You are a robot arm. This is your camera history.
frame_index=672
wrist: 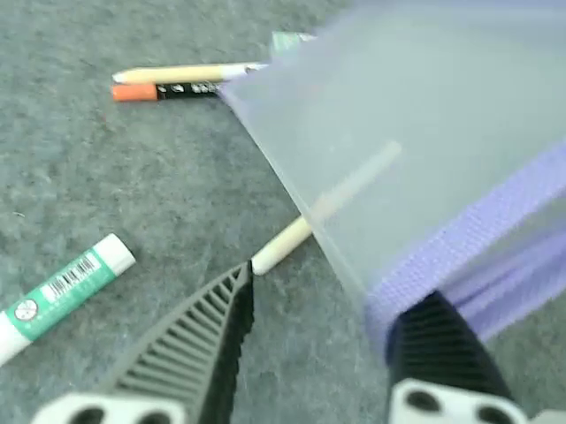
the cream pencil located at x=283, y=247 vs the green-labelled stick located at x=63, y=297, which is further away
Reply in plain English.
Of the cream pencil located at x=283, y=247 and the green-labelled stick located at x=63, y=297, the one sitting further away is the cream pencil.
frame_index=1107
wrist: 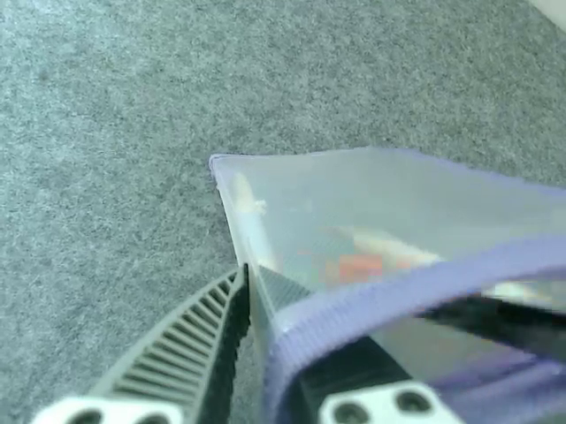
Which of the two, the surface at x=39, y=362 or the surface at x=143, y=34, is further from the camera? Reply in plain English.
Depth comparison of the surface at x=39, y=362 and the surface at x=143, y=34: the farther is the surface at x=143, y=34.
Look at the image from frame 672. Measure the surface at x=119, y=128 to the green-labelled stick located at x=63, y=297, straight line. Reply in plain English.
The direct distance between the surface at x=119, y=128 and the green-labelled stick located at x=63, y=297 works out to 10.8 cm.
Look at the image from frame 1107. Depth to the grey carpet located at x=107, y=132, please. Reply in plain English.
Measured from the camera, the grey carpet located at x=107, y=132 is 26.1 cm away.
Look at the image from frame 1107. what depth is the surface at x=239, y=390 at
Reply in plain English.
The range from the camera to the surface at x=239, y=390 is 25.6 cm.
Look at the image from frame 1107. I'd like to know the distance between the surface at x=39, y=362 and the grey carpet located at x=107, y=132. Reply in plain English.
The estimated distance from the grey carpet located at x=107, y=132 to the surface at x=39, y=362 is 14.4 cm.
